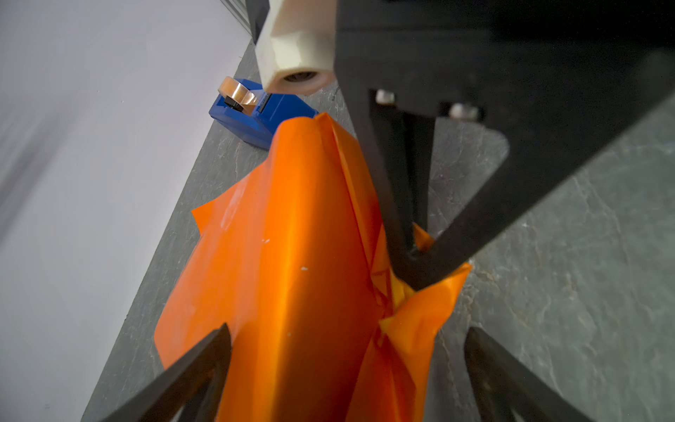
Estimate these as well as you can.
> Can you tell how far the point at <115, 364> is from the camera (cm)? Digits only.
36.5
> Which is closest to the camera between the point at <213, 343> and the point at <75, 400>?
point at <213, 343>
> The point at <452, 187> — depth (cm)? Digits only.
17.2
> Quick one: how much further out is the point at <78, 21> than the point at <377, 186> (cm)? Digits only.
30.8
